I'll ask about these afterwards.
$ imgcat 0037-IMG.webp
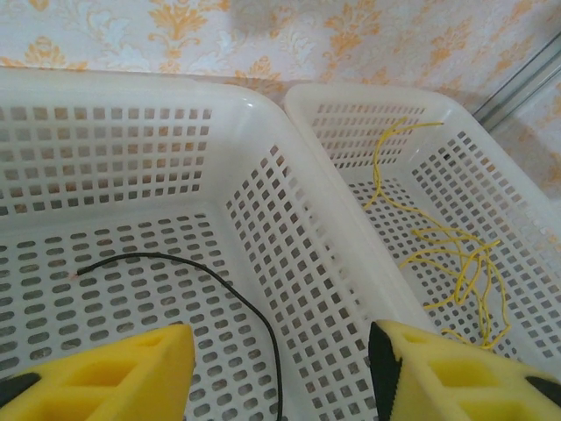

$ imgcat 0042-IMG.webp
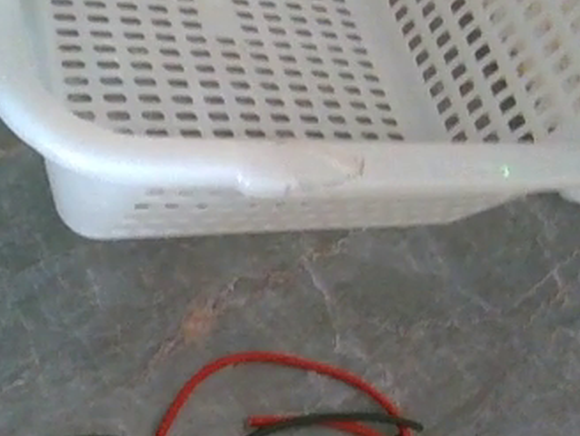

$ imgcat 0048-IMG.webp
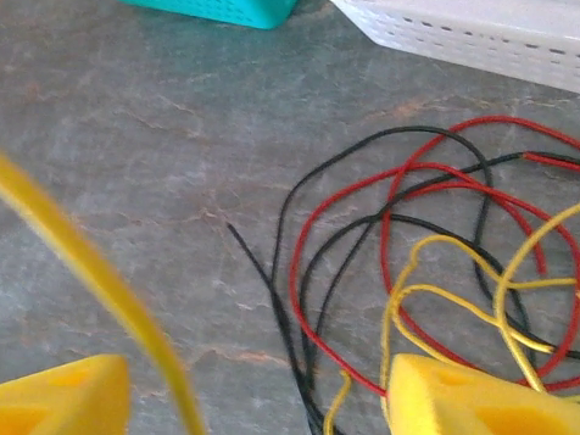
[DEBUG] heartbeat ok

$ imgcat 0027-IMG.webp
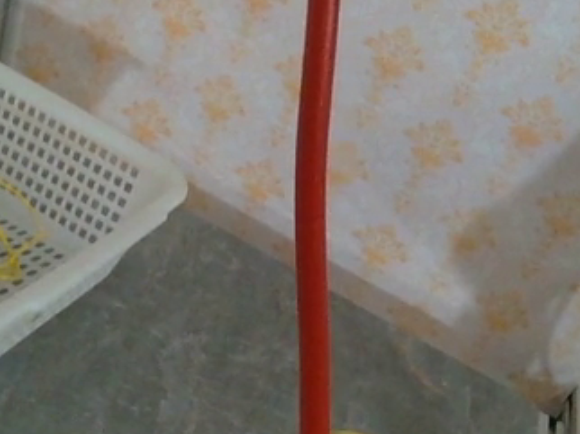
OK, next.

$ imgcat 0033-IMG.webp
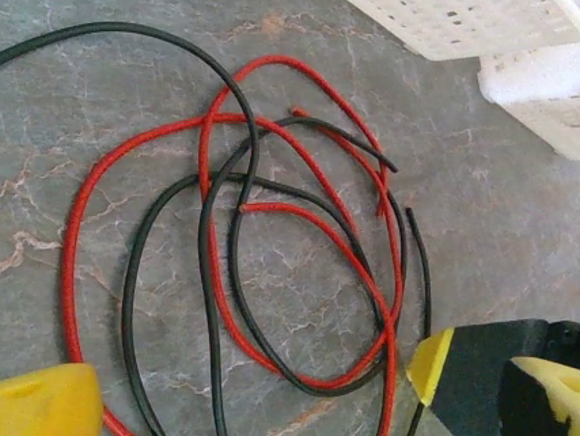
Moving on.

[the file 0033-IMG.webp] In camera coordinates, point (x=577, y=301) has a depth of 47.0 centimeters.
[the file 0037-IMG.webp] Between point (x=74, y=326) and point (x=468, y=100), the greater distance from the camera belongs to point (x=468, y=100).
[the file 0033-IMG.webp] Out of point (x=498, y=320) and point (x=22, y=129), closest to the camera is point (x=22, y=129).
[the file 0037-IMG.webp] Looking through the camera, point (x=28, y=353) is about 20.1 centimeters away.
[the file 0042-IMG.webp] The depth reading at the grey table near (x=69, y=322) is 24.7 centimeters.
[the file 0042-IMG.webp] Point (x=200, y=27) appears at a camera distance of 34.9 centimeters.
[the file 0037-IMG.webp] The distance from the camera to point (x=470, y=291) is 38.0 centimeters.
